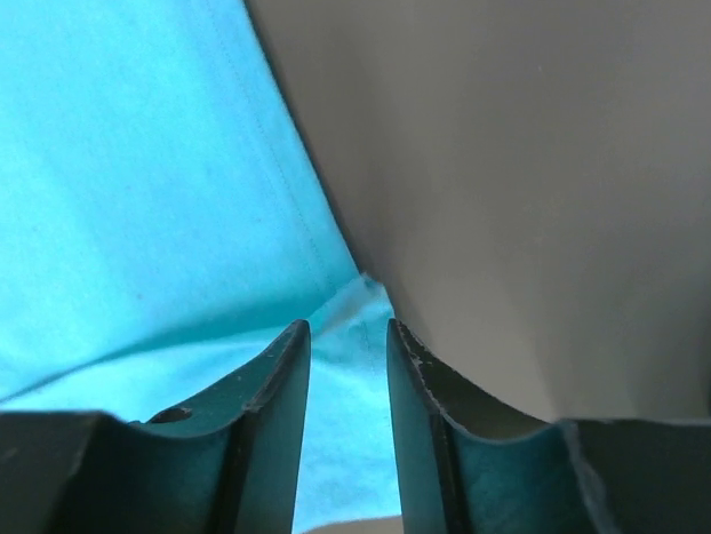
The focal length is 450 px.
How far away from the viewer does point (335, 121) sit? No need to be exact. 154 millimeters.
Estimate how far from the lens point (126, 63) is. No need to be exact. 158 millimeters.
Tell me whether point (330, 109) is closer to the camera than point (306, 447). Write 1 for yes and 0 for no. 1
